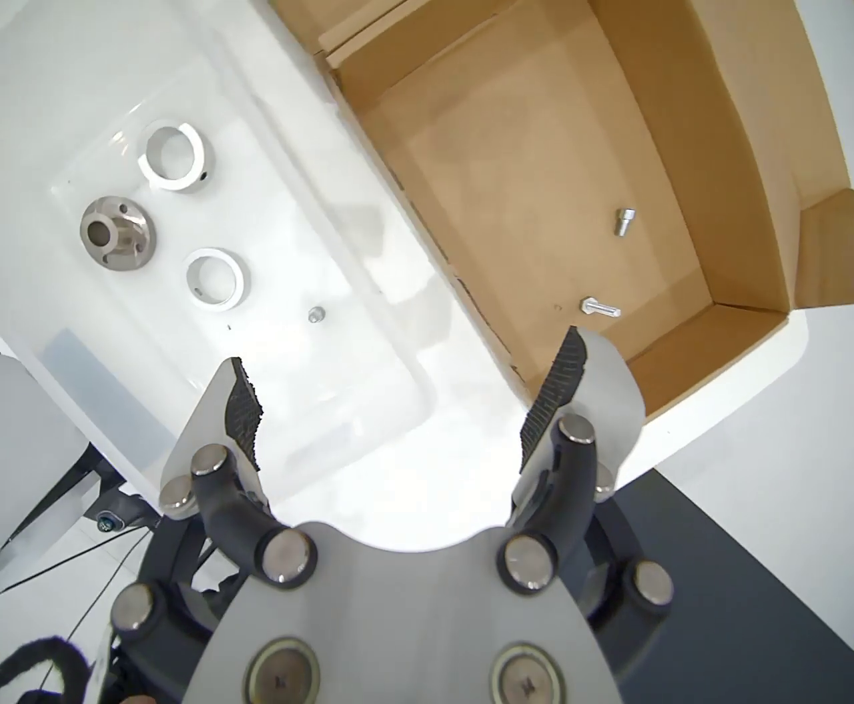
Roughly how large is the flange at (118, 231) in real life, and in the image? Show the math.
True size ≈ 5.5 cm
Edges: (118, 197), (118, 271)
Apparent size = 271 − 197 = 74 px
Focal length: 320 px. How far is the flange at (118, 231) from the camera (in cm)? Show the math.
Depth = focal length × true size / apparent size = 320 × 5.5 / 74 = 23.8 cm
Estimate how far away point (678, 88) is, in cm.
20.0
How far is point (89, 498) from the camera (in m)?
0.369
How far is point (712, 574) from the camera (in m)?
0.625
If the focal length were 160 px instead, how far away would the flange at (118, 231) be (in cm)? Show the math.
Depth = focal length × true size / apparent size = 160 × 5.5 / 74 = 11.9 cm
